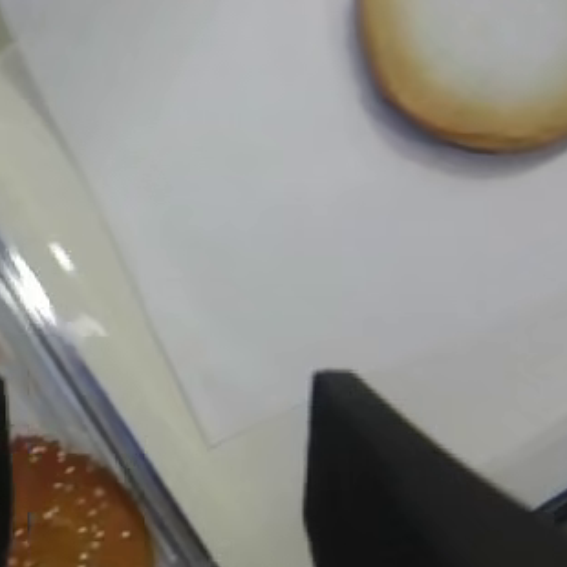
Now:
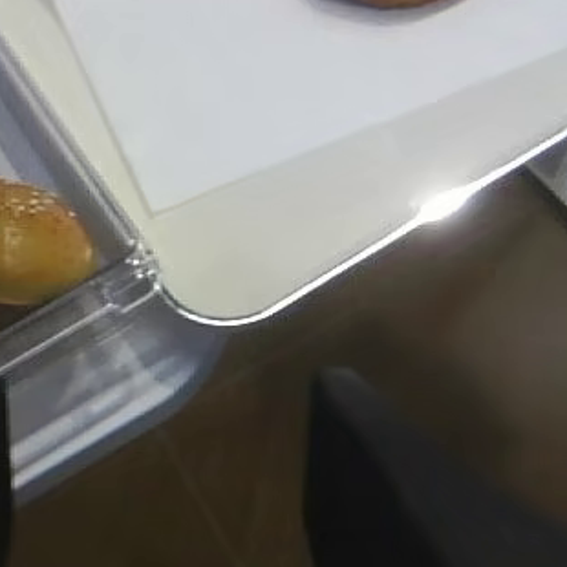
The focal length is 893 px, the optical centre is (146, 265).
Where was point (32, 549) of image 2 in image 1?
hidden
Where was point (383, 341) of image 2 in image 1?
hidden
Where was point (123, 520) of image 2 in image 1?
hidden
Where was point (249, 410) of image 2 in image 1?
hidden
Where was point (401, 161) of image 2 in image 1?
[487, 385]
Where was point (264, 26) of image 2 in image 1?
[326, 176]
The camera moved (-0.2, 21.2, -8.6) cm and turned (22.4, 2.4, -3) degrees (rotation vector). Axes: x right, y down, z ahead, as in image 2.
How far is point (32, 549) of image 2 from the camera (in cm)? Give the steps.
Same point in image 1: hidden, so can't triangulate
Depth by eye ≈ 113.2 cm
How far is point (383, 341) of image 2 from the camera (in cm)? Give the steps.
Same point in image 1: hidden, so can't triangulate
Depth by eye ≈ 121.1 cm
